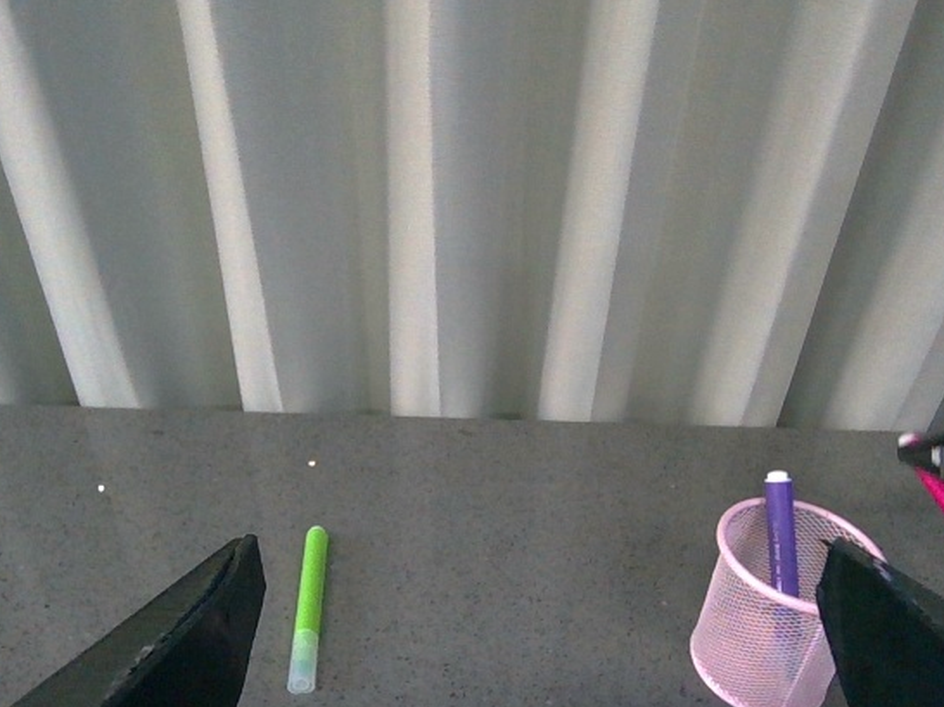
from the fingertips, is the purple pen under 0.47 metres away
True or false? -> True.
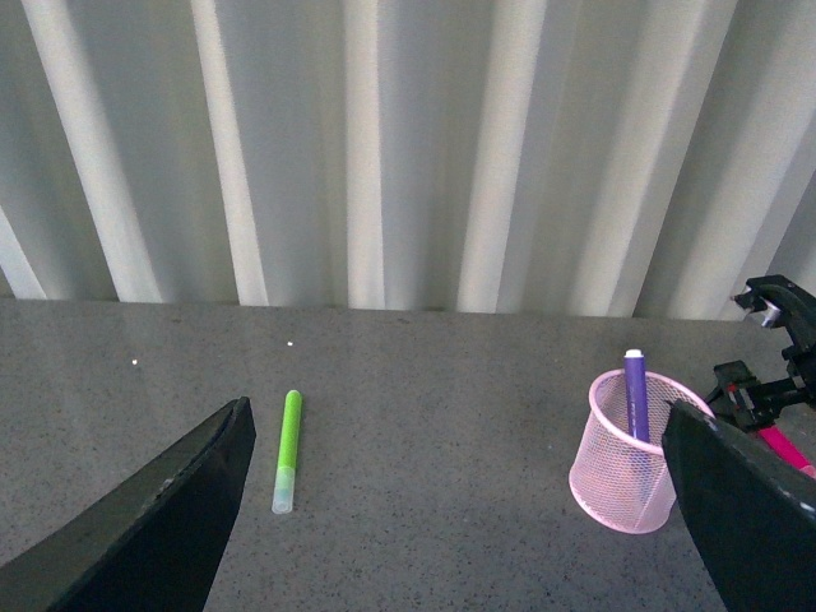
from the fingertips, is the purple pen under 0.6 metres away
True or false? -> True.
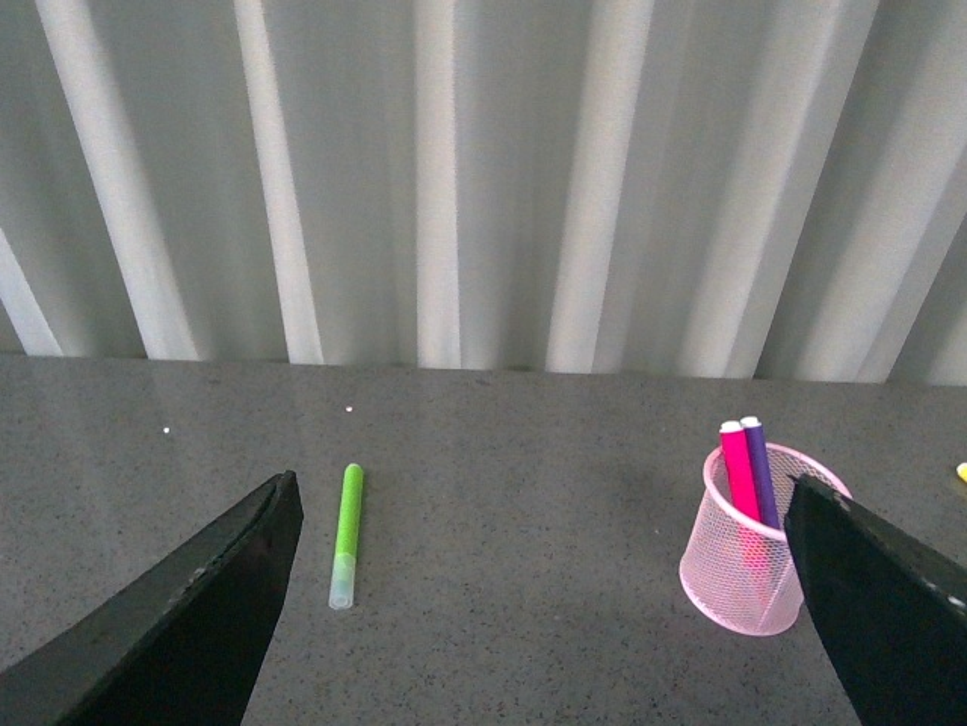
from the fingertips, is the purple pen under 0.6 metres away
True or false? -> True.
